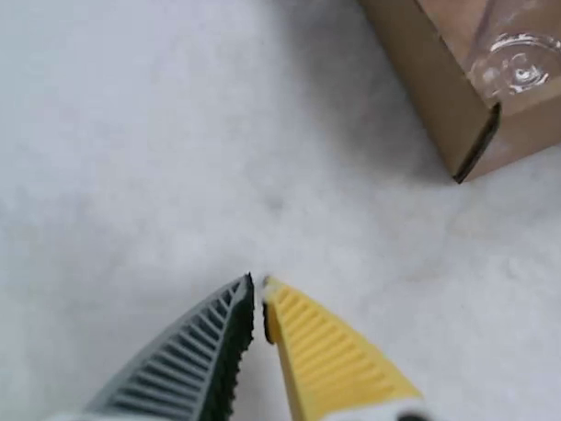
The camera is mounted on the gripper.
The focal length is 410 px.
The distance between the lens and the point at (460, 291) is 5.3 in.
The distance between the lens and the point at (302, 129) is 6.2 in.
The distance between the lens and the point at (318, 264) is 5.7 in.
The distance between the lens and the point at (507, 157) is 5.1 in.
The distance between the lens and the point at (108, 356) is 6.1 in.
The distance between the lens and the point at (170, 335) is 3.9 in.
